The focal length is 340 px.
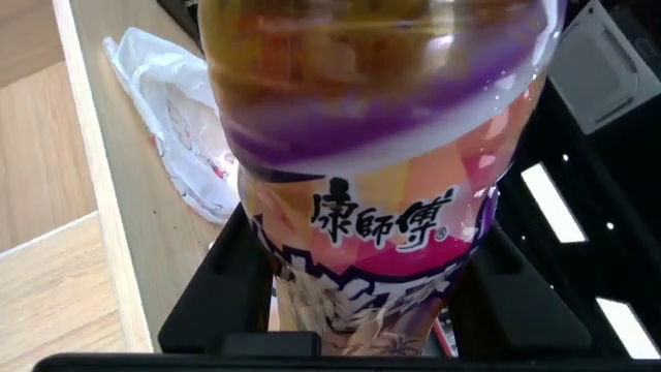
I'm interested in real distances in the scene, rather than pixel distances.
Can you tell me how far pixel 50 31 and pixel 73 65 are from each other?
76.7 cm

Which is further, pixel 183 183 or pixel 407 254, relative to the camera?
pixel 183 183

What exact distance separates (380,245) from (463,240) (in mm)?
20

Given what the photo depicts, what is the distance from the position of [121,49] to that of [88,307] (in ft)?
0.89

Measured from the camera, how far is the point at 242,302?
0.07 m

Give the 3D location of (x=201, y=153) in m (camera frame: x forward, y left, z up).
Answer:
(0.554, 0.208, 0.054)

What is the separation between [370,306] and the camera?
79 mm

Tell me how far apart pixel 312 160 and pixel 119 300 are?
0.956 feet

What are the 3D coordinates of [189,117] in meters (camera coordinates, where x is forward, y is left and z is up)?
(0.568, 0.234, 0.116)

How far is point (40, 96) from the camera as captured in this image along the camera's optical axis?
99.4cm

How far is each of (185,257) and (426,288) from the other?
1.130 feet

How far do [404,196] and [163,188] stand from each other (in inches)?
15.11

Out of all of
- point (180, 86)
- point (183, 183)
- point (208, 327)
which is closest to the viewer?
point (208, 327)

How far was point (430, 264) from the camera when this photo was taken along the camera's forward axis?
0.07m

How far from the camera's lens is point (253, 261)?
0.273 feet

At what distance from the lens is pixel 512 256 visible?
0.279 ft

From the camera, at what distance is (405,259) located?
0.07 meters

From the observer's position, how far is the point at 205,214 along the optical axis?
1.468ft

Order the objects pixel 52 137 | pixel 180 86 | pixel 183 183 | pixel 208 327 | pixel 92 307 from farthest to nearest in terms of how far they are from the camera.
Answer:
pixel 52 137, pixel 180 86, pixel 183 183, pixel 92 307, pixel 208 327

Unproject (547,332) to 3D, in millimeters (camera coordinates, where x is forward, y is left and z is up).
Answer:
(66, -43, -28)

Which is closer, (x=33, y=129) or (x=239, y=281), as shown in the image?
(x=239, y=281)

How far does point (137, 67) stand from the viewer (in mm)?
404

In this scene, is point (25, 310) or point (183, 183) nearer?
point (25, 310)
